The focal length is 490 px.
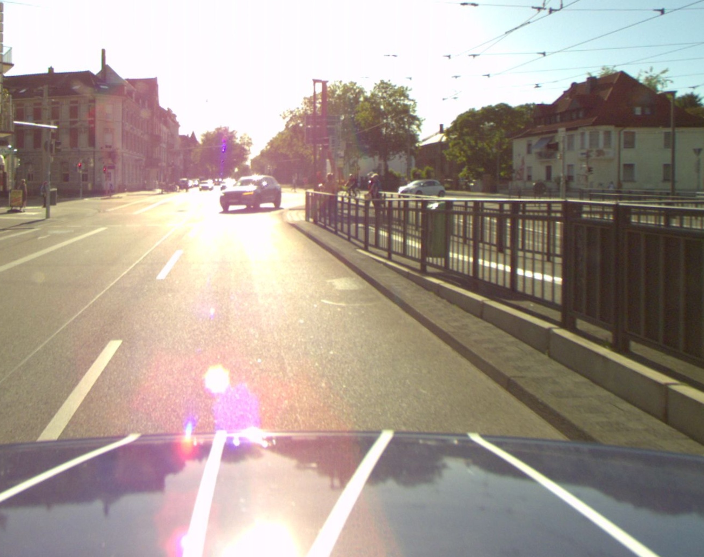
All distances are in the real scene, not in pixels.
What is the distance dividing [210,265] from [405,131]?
7259 centimetres

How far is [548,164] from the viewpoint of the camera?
6479 centimetres

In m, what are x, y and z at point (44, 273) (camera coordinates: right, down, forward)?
(-5.64, 0.03, 8.13)

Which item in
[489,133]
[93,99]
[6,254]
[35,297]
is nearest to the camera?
[35,297]

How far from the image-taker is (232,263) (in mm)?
9440

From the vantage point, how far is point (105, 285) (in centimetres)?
734

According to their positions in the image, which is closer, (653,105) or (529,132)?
(653,105)

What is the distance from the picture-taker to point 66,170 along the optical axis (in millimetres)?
49512

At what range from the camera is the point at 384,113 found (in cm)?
7461

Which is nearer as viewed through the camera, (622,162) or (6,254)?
(6,254)

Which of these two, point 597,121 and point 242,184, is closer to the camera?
point 242,184

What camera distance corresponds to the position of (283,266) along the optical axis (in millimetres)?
9242

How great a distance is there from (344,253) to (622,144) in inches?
2217

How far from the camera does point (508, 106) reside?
7387 cm

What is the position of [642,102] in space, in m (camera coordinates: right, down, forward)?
(28.75, -18.69, 57.94)

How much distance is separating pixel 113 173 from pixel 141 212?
111ft

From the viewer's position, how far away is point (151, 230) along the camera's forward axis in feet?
49.5

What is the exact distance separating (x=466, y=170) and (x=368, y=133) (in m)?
15.6

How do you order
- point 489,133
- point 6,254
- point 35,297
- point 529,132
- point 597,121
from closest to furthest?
point 35,297, point 6,254, point 597,121, point 529,132, point 489,133

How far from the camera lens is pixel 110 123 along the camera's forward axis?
48697 mm

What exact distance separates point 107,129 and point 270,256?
48.4m

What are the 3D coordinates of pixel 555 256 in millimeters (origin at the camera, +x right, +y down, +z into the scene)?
(1472, -213, 4355)

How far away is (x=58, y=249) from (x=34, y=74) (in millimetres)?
57770
